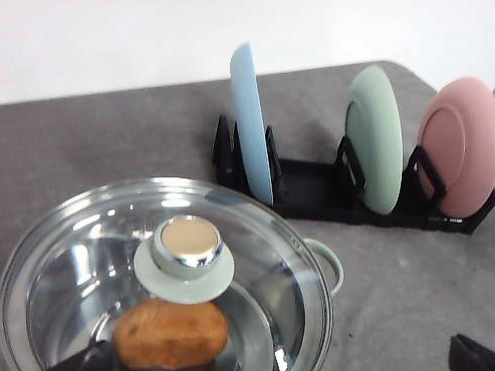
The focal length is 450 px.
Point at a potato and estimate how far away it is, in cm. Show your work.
Position in the image: (160, 333)
Opposite edges: (113, 333), (227, 333)
Size in the image = 227 − 113 = 114 px
Actual size ≈ 9.1 cm
Depth = focal length × actual size / size in the image = 450 × 9.1 / 114 = 35.9 cm
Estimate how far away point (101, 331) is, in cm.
41.7
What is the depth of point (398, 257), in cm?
64.9
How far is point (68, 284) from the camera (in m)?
0.378
